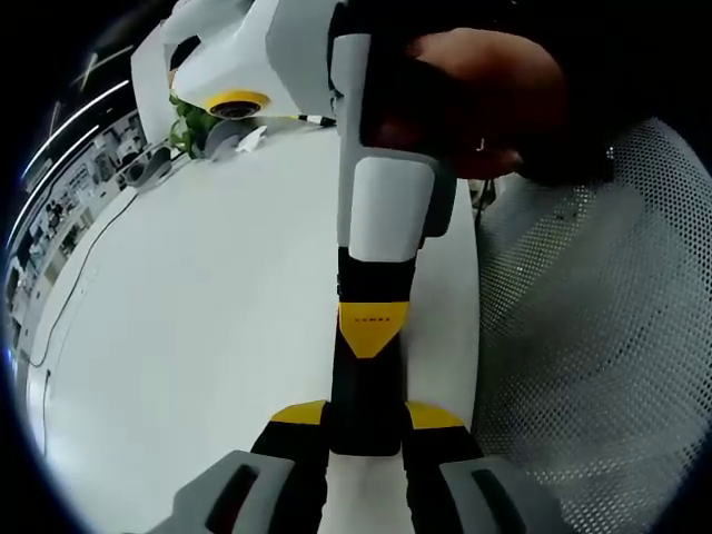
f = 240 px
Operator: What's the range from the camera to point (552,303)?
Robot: approximately 4.0 in
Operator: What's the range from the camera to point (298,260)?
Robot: approximately 7.2 in
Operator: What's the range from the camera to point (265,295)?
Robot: approximately 6.4 in
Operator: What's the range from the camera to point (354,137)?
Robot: approximately 1.9 in
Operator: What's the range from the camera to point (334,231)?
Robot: approximately 8.0 in
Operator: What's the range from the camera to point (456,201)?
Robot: approximately 9.3 in
